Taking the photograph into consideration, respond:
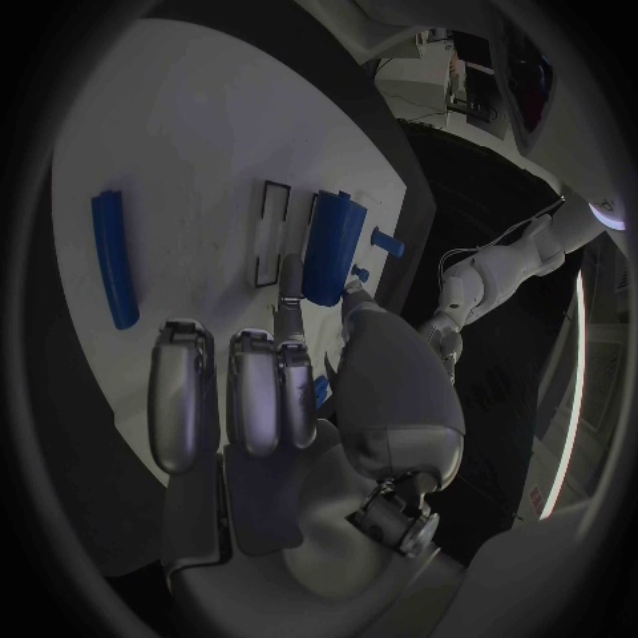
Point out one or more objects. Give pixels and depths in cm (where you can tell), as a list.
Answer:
- bar [114,257]
- block [332,245]: 10.8 cm
- board [200,148]: 6.4 cm

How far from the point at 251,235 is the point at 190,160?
5.3cm

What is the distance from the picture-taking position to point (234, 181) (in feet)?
0.285

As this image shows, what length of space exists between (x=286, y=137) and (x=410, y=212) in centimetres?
32.4

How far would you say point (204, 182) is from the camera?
2.94 inches

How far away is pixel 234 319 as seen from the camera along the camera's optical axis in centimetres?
12.9

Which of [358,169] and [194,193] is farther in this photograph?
[358,169]

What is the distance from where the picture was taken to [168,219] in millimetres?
69

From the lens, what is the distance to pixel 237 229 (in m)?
0.101

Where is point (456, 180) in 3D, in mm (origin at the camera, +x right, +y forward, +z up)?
(944, 833, 740)

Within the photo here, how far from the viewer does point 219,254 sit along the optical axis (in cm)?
10.0

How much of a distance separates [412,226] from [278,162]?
385mm

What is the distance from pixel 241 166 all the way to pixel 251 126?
0.021 meters

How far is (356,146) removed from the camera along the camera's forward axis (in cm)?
14.2

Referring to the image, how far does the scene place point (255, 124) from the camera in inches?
3.07

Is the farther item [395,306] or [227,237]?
[395,306]

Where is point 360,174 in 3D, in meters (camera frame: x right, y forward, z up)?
(0.049, 0.163, 0.122)
